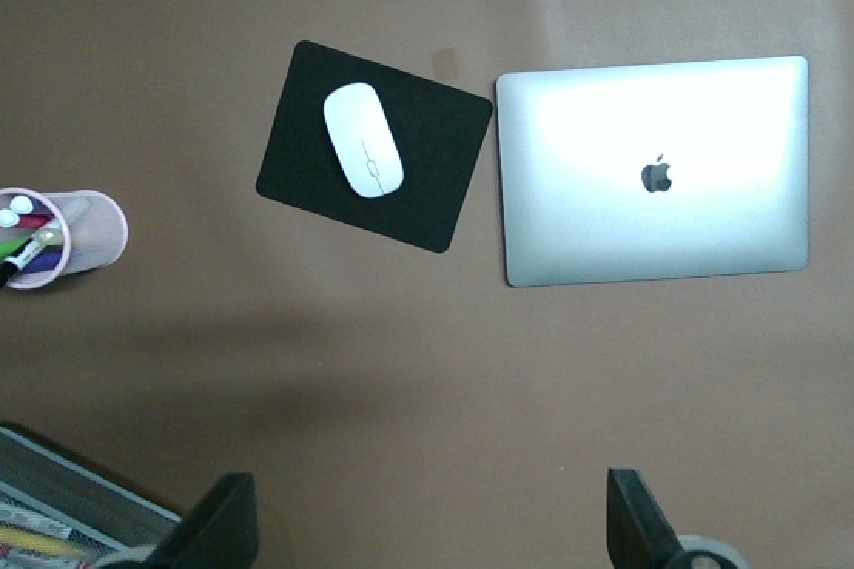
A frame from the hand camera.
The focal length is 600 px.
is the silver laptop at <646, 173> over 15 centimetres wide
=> Yes
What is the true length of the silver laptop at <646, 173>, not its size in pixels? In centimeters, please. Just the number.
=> 29.9
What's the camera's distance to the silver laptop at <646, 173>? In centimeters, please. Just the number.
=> 58.8
